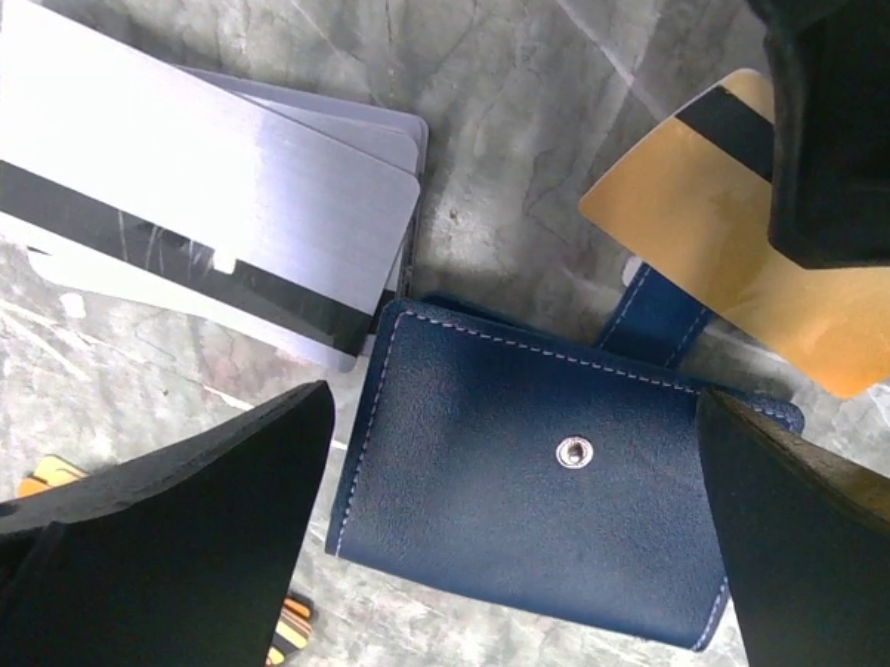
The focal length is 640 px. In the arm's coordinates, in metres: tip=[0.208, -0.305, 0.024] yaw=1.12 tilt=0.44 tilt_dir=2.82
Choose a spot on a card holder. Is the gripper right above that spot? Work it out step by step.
Card holder: pixel (522, 500)
Going straight down, the gripper lands at: (514, 390)
Offset right in the picture ≈ 0.003 m
Offset up in the picture ≈ -0.027 m
Picture right, in the arm's axes = (cos(yaw), sin(yaw)) = (cos(1.12), sin(1.12)) = (0.436, 0.900)
Picture up, in the arm's axes = (-sin(yaw), cos(yaw)) = (-0.900, 0.436)
Move = offset right × picture right + offset up × picture up = 0.003 × (0.436, 0.900) + (-0.027) × (-0.900, 0.436) = (0.026, -0.009) m
Goal = tip + move = (0.208, -0.305) + (0.026, -0.009) = (0.234, -0.314) m
Length of the move = √(0.026² + (-0.009)²) = 0.028 m
Lined up (within 0.02 m)? 0.028 ≥ 0.02, so no
